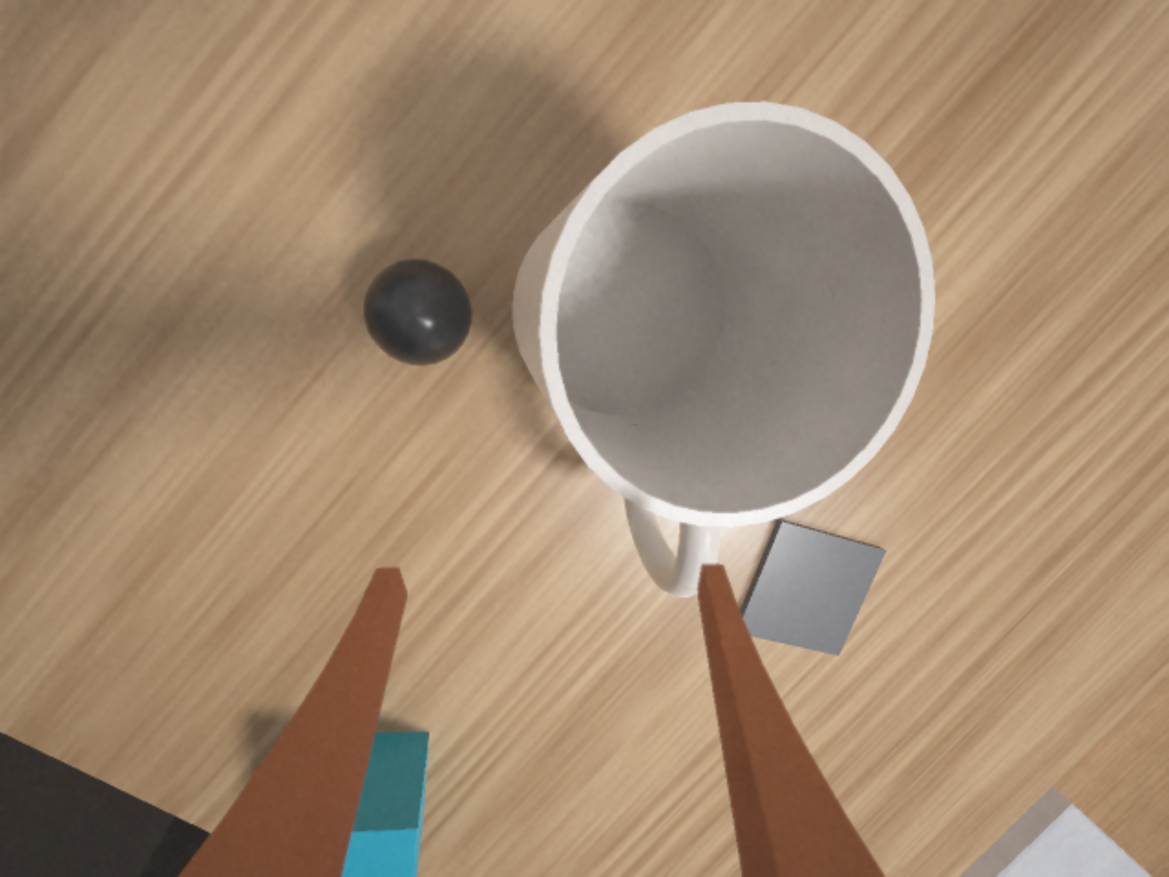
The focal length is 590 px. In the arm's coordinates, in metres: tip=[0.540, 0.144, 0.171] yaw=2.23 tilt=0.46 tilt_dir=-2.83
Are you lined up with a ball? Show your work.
Ball: at (417, 311)
Where the gripper would land: (515, 430)
Error right in the image ≈ -0.029 m
Error up in the image ≈ 0.045 m
Image right, in the arm's axes = (cos(yaw), sin(yaw)) = (cos(2.23), sin(2.23)) = (-0.612, 0.790)
Image up, in the arm's axes = (-sin(yaw), cos(yaw)) = (-0.790, -0.612)
Move = error right × image right + error up × image up = -0.029 × (-0.612, 0.790) + 0.045 × (-0.790, -0.612) = (-0.018, -0.050) m
New position = tip + move = (0.540, 0.144) + (-0.018, -0.050) = (0.522, 0.094) m
Length of the move = √((-0.018)² + (-0.050)²) = 0.053 m
Lined up (within 0.02 m)? 0.053 ≥ 0.02, so no
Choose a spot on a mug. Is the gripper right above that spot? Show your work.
Mug: at (729, 322)
Where the gripper would land: (515, 430)
Error right in the image ≈ 0.078 m
Error up in the image ≈ 0.039 m
Image right, in the arm's axes = (cos(yaw), sin(yaw)) = (cos(2.23), sin(2.23)) = (-0.612, 0.790)
Image up, in the arm's axes = (-sin(yaw), cos(yaw)) = (-0.790, -0.612)
Move = error right × image right + error up × image up = 0.078 × (-0.612, 0.790) + 0.039 × (-0.790, -0.612) = (-0.079, 0.038) m
New position = tip + move = (0.540, 0.144) + (-0.079, 0.038) = (0.461, 0.182) m
Length of the move = √((-0.079)² + 0.038²) = 0.088 m
Lined up (within 0.02 m)? 0.088 ≥ 0.02, so no
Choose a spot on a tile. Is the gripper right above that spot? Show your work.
Tile: at (810, 587)
Where the gripper would land: (515, 430)
Error right in the image ≈ 0.125 m
Error up in the image ≈ -0.075 m
Image right, in the arm's axes = (cos(yaw), sin(yaw)) = (cos(2.23), sin(2.23)) = (-0.612, 0.790)
Image up, in the arm's axes = (-sin(yaw), cos(yaw)) = (-0.790, -0.612)
Move = error right × image right + error up × image up = 0.125 × (-0.612, 0.790) + (-0.075) × (-0.790, -0.612) = (-0.017, 0.145) m
New position = tip + move = (0.540, 0.144) + (-0.017, 0.145) = (0.523, 0.289) m
Length of the move = √((-0.017)² + 0.145²) = 0.146 m
Lined up (within 0.02 m)? 0.146 ≥ 0.02, so no
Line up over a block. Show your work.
Block: at (389, 808)
Where the gripper would land: (515, 430)
Error right in the image ≈ -0.051 m
Error up in the image ≈ -0.126 m
Image right, in the arm's axes = (cos(yaw), sin(yaw)) = (cos(2.23), sin(2.23)) = (-0.612, 0.790)
Image up, in the arm's axes = (-sin(yaw), cos(yaw)) = (-0.790, -0.612)
Move = error right × image right + error up × image up = -0.051 × (-0.612, 0.790) + (-0.126) × (-0.790, -0.612) = (0.131, 0.037) m
New position = tip + move = (0.540, 0.144) + (0.131, 0.037) = (0.671, 0.181) m
Length of the move = √(0.131² + 0.037²) = 0.136 m
Lined up before the move (within 0.02 m)? 0.136 ≥ 0.02, so no
